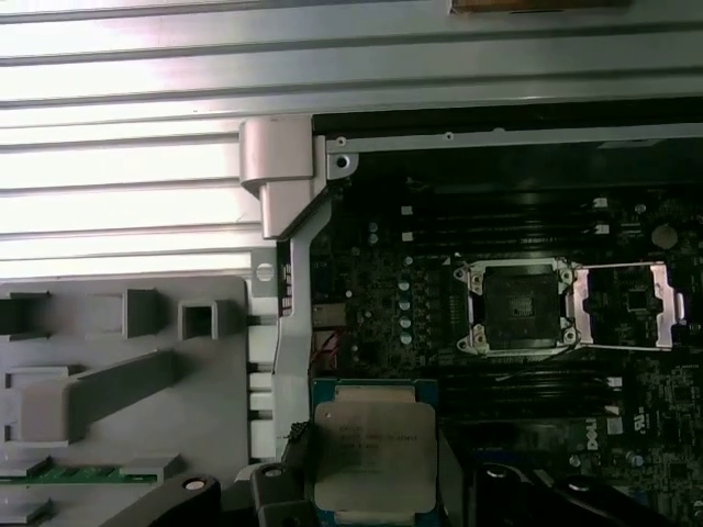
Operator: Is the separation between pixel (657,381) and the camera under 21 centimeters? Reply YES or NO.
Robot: NO
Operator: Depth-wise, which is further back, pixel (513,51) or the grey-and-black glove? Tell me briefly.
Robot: I'd need a view that shows the grey-and-black glove, and this one doesn't.
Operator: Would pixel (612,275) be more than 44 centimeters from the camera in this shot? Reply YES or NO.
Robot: NO
